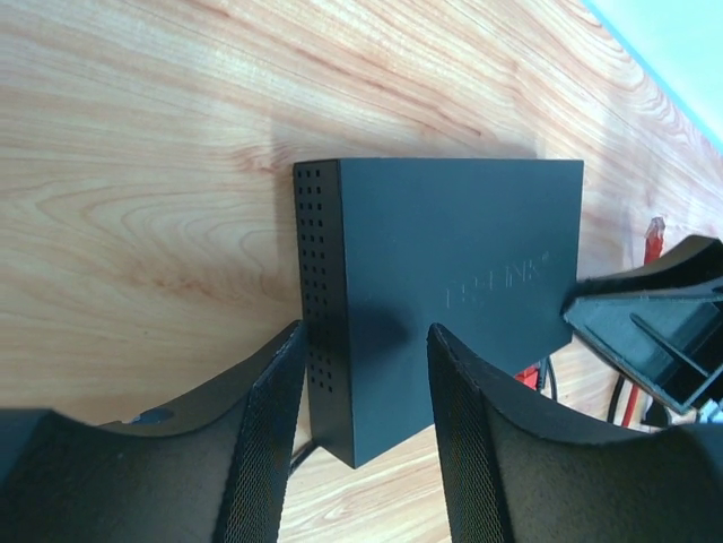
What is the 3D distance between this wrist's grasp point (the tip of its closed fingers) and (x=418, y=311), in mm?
20

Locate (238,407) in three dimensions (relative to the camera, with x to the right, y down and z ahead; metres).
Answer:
(-0.023, 0.024, 0.079)

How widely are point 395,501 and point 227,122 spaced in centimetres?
17.5

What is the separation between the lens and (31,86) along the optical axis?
0.096 m

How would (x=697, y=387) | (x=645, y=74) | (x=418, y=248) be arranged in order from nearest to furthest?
(x=418, y=248) → (x=697, y=387) → (x=645, y=74)

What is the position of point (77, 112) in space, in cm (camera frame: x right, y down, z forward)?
(-6.9, -3.8, 10.2)

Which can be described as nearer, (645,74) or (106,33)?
(106,33)

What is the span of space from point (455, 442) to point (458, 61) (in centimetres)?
15.8

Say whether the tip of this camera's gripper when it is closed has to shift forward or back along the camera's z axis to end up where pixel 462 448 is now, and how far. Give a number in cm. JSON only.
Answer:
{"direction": "back", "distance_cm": 5.4}

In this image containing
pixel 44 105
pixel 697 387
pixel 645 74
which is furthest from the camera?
pixel 645 74

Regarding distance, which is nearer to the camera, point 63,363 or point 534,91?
point 63,363

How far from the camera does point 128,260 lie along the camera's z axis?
0.374ft

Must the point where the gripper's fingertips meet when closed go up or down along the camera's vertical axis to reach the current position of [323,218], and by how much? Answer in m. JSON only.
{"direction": "up", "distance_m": 0.037}

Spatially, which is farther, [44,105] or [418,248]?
[418,248]

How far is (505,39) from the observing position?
0.685 feet

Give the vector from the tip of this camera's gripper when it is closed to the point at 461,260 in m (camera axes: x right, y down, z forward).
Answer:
(0.036, -0.026, 0.018)

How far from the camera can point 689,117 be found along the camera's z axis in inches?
16.66

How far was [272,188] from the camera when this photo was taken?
13.9cm

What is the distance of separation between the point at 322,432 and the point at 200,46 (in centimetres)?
12.7

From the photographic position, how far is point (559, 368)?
0.300 meters

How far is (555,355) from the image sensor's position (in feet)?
0.963

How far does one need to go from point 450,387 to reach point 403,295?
0.044m

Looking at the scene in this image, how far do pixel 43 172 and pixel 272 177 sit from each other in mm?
59

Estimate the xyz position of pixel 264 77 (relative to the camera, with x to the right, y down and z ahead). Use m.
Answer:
(-0.031, -0.059, 0.132)

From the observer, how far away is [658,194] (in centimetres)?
38.8

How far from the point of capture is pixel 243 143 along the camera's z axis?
0.428 feet

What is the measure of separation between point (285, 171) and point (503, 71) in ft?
0.434
